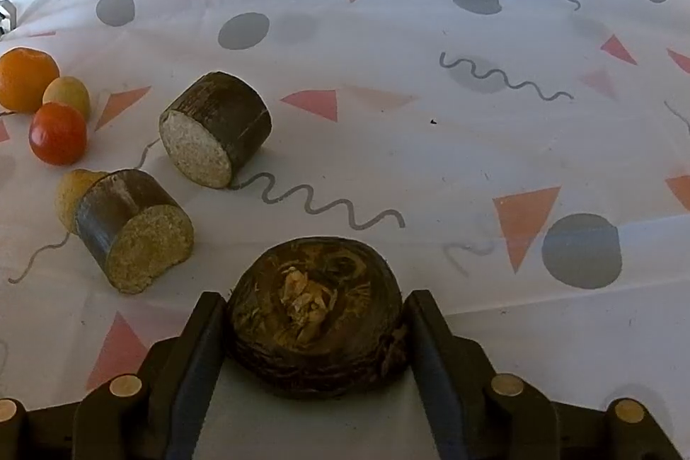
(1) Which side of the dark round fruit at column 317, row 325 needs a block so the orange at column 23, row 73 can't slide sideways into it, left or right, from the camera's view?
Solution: left
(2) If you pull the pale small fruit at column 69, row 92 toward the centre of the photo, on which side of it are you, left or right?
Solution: right
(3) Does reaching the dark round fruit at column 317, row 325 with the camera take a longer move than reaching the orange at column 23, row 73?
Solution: no
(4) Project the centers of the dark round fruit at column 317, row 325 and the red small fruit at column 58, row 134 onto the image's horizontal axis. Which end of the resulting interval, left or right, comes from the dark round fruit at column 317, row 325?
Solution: right
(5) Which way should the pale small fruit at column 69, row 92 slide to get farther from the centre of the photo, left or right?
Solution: left
